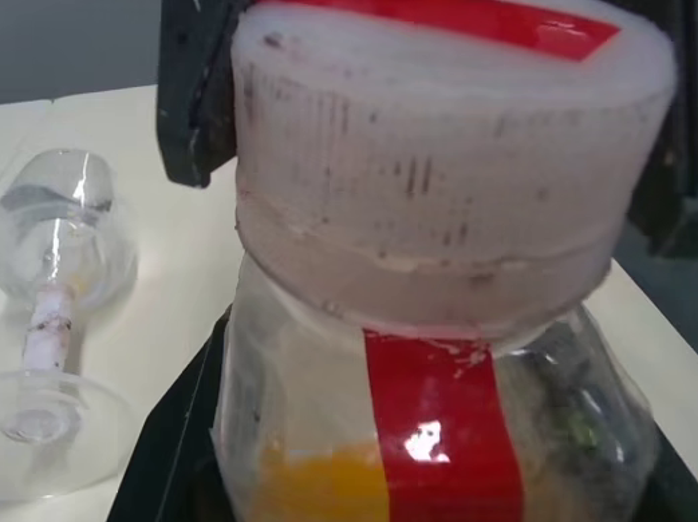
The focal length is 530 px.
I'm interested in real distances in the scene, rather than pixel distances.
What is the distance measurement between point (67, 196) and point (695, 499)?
0.29 m

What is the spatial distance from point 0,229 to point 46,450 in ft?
0.40

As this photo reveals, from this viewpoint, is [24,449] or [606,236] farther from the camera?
[24,449]

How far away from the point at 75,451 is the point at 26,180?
0.14 metres

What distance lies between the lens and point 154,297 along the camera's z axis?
0.30 metres

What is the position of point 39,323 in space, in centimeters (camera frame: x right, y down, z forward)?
(-14.4, 2.9, 23.8)

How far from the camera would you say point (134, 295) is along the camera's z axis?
0.988 ft

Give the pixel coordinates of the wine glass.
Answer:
[52, 325]

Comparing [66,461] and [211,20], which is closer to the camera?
[211,20]

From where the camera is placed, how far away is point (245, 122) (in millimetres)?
58

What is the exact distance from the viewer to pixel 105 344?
274 millimetres

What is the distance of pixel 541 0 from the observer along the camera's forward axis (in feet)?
0.21

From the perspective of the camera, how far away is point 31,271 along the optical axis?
25.9 cm

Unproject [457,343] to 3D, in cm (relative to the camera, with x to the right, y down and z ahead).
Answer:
(1.2, 0.9, 6.1)

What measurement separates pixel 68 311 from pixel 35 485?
0.261ft

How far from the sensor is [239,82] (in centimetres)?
5.7

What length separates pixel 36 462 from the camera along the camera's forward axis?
21.3 centimetres
